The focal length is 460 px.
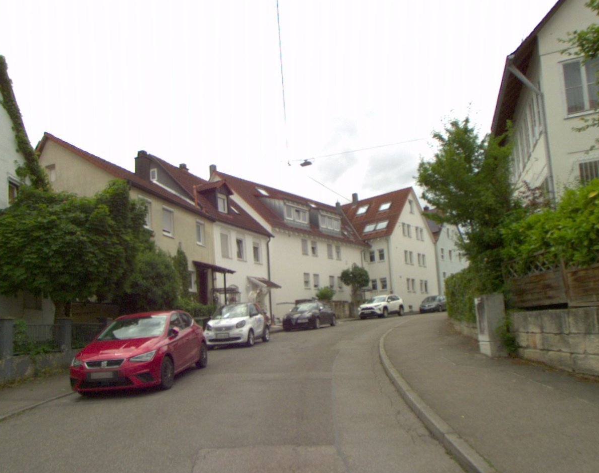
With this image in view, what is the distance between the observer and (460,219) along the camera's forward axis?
1030cm

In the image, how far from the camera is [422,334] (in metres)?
14.6

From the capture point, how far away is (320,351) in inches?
521

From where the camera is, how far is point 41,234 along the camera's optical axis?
10567mm

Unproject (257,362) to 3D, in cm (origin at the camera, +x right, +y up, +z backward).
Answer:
(-110, -315, -1105)

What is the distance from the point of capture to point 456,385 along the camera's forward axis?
282 inches

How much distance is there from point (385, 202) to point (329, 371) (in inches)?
1606

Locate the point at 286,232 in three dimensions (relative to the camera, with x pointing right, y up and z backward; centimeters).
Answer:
(-116, 23, -3519)

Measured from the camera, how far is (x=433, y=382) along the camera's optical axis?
7483 mm

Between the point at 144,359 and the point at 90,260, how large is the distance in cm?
458

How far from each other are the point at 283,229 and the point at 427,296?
2119cm

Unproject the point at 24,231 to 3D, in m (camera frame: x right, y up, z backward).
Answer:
(-6.56, 0.14, -10.35)

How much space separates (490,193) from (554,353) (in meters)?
3.79

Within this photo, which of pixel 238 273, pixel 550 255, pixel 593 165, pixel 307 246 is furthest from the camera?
pixel 307 246

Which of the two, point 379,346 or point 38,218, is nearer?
point 38,218

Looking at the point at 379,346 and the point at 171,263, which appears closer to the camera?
the point at 379,346

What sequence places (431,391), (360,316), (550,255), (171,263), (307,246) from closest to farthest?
(431,391) < (550,255) < (171,263) < (360,316) < (307,246)

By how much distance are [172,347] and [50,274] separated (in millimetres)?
4297

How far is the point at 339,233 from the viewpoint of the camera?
42345 mm

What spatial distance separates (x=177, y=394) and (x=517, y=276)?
6491mm

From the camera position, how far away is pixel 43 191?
44.9ft

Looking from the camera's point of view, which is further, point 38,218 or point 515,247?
point 38,218

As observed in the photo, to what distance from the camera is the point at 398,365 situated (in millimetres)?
9382
